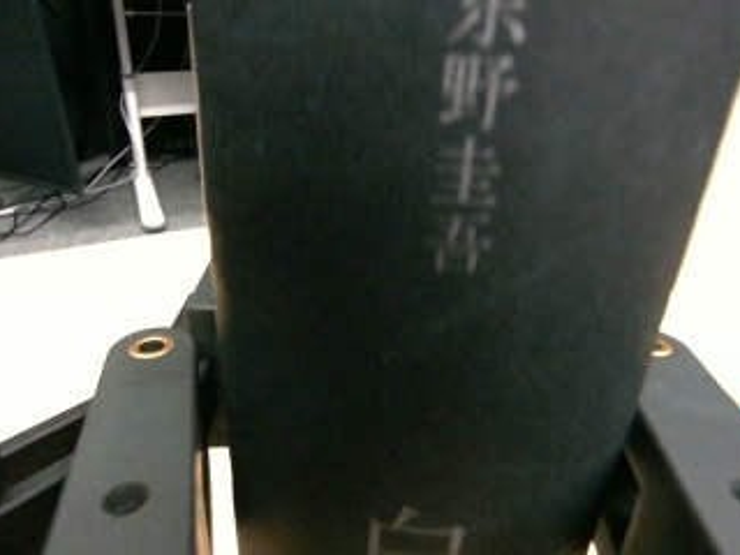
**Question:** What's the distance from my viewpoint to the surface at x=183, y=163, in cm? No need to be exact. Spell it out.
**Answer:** one hundred ninety-five centimetres

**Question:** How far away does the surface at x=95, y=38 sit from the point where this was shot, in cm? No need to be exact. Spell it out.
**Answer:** one hundred fifty-one centimetres

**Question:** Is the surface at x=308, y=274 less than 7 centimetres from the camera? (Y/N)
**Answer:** Y

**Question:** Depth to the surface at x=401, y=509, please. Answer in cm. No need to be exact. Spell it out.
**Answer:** six centimetres

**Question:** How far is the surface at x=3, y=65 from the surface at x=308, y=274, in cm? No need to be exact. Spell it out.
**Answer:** one hundred sixty-two centimetres

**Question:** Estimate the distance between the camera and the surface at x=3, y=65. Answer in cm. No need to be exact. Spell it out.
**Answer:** one hundred twenty-three centimetres

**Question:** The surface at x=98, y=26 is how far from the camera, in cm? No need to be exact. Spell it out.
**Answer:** one hundred forty-nine centimetres

